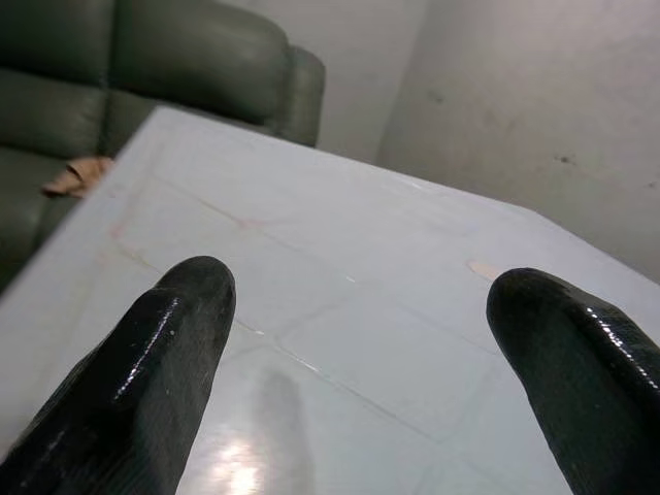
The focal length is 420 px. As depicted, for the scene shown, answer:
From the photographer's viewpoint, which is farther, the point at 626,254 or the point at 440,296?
the point at 626,254

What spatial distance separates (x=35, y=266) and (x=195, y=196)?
0.559 feet

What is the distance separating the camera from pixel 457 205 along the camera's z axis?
71.2 centimetres

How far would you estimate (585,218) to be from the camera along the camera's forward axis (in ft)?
2.92

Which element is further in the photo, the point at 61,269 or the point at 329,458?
the point at 61,269

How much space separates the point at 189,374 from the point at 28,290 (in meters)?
0.19

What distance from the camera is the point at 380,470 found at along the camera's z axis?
181mm

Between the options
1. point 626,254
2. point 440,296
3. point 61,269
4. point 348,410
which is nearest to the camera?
point 348,410

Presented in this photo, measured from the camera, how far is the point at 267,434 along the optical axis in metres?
0.18

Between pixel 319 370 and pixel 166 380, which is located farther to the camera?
pixel 319 370

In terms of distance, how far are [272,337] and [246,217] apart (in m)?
0.17

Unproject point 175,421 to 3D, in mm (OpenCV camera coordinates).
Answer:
(-26, 29, 69)

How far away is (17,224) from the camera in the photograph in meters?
0.82

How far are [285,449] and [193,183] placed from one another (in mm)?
308

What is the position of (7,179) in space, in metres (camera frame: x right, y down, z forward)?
(-0.695, -0.140, 0.881)

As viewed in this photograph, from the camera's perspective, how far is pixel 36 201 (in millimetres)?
849

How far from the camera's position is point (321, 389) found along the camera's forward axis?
21.4 centimetres

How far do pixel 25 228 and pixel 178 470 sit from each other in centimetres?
95.9

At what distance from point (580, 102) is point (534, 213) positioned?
30.8cm

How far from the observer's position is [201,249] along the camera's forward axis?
304 mm

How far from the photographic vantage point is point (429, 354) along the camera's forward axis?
27.3cm

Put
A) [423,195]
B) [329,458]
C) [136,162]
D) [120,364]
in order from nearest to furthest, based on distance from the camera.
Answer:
[120,364], [329,458], [136,162], [423,195]

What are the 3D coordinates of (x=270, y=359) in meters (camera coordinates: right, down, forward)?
(-0.034, 0.061, 0.223)
